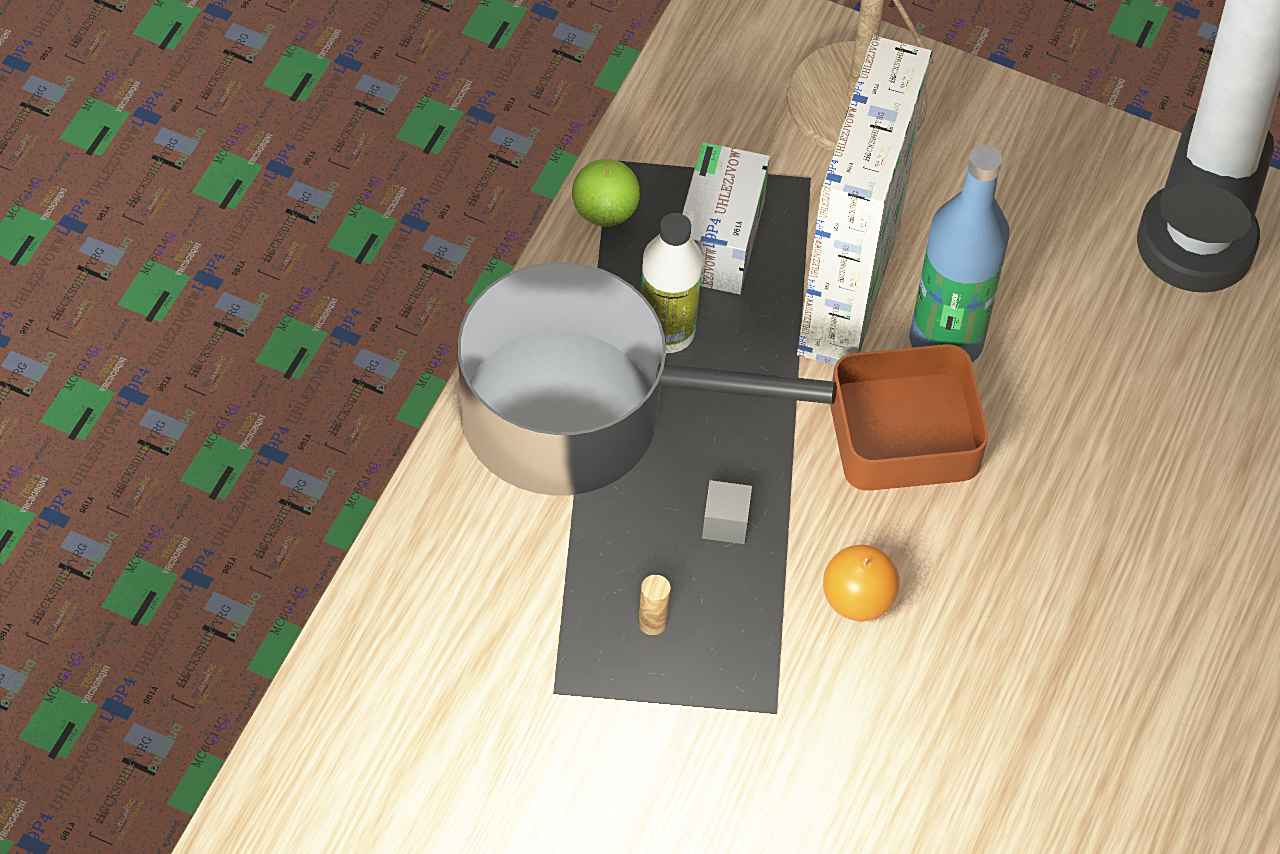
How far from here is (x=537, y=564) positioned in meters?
3.244

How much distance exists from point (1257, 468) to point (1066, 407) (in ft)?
0.646

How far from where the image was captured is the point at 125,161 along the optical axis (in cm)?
428.4

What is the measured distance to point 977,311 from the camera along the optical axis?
10.848ft

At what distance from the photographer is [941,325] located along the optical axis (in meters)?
3.327

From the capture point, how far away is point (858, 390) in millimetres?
3364

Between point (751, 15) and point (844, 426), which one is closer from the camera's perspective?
point (844, 426)

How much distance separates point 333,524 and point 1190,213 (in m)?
1.167

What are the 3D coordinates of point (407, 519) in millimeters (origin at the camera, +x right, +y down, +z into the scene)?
(-225, 89, 3264)

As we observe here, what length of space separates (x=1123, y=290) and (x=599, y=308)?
0.545 m

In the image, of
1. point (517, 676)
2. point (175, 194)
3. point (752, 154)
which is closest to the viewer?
point (517, 676)

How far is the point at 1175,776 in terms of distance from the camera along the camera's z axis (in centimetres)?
315.2

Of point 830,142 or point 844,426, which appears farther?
point 830,142

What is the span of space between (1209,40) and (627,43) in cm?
77.1

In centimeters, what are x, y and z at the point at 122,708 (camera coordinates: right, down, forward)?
(-59.3, 32.2, 386.8)

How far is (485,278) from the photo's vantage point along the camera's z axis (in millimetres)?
4212

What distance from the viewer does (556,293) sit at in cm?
333.0
